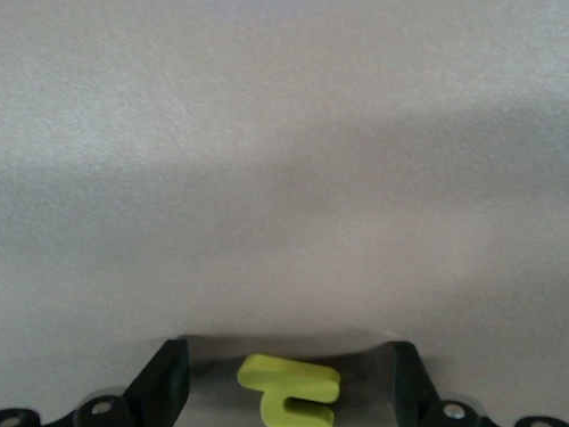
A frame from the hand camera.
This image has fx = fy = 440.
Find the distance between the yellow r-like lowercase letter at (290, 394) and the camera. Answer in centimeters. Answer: Depth: 14.5 cm.
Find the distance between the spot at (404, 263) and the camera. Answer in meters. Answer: 0.141 m or so.
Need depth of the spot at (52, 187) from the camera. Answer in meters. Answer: Close to 0.150 m.
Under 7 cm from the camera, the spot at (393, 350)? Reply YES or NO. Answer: NO
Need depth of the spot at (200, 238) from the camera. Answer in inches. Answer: 5.8 in, roughly.
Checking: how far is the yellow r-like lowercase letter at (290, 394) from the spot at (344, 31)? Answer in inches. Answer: 4.6 in or so.
